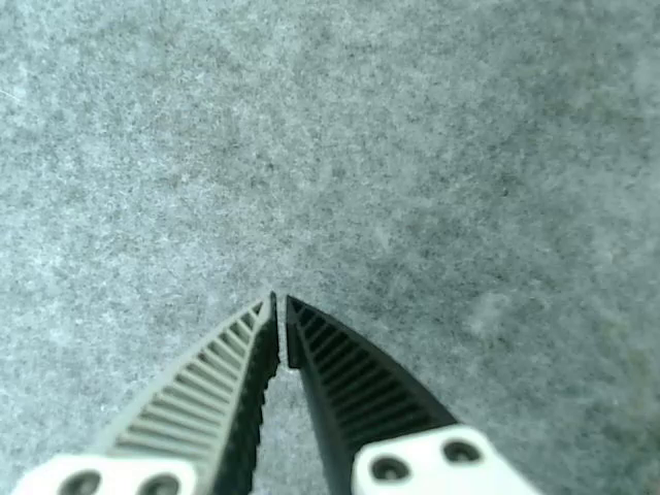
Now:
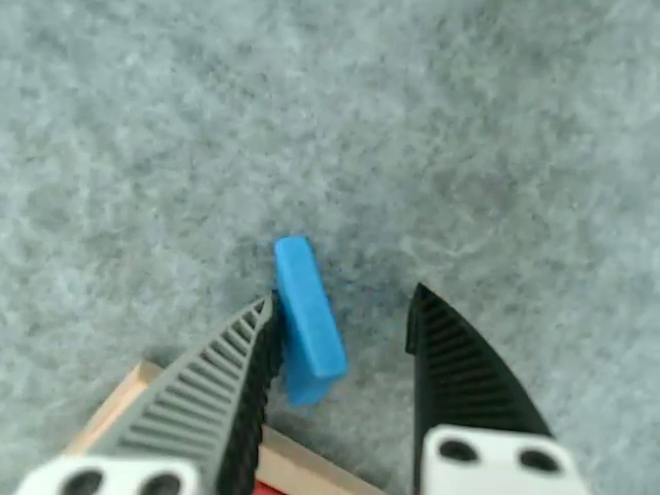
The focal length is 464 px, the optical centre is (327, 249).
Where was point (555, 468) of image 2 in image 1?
on the gripper
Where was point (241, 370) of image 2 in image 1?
on the gripper
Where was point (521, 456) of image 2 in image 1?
on the gripper
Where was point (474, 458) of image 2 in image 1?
on the gripper
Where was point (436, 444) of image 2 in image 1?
on the gripper
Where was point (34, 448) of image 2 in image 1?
out of view
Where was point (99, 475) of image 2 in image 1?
on the gripper
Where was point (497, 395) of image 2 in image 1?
on the gripper
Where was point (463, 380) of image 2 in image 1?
on the gripper
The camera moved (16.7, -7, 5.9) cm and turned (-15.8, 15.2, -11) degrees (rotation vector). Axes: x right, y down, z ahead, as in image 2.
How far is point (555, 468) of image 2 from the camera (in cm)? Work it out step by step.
Match in image 1: it moves with the camera, so can't triangulate
Depth: about 7.2 cm
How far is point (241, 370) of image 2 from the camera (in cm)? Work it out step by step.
Match in image 1: it moves with the camera, so can't triangulate
Depth: about 9.7 cm
